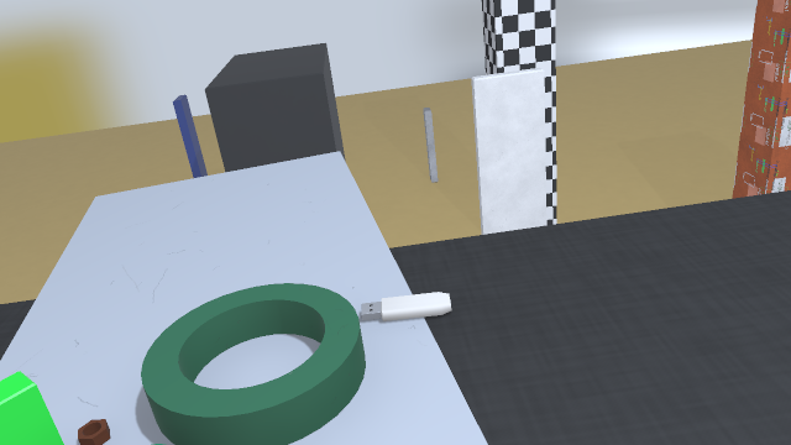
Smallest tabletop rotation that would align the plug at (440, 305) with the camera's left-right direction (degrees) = 1
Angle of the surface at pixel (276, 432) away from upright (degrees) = 0
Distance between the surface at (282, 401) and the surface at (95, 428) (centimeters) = 10.4
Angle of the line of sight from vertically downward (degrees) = 65
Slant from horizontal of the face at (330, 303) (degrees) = 0
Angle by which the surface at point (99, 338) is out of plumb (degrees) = 90
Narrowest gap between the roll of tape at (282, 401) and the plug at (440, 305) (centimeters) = 1.1
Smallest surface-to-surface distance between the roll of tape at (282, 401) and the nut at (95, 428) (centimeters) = 2.2
